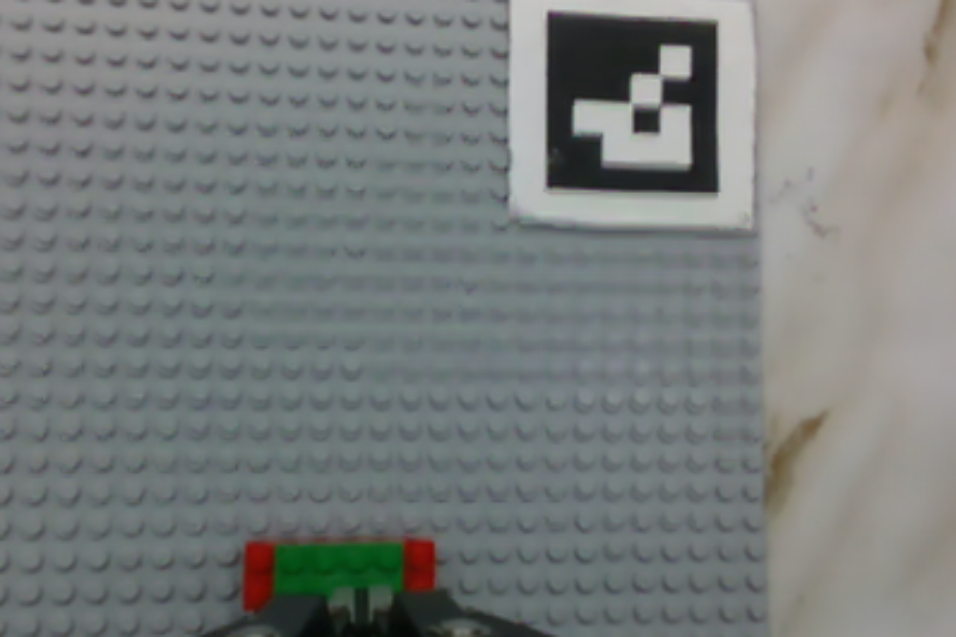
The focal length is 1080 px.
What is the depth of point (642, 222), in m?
0.302
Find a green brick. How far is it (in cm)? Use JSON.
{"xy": [318, 568], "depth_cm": 26.7}
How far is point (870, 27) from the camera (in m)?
0.321
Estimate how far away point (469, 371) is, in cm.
29.2
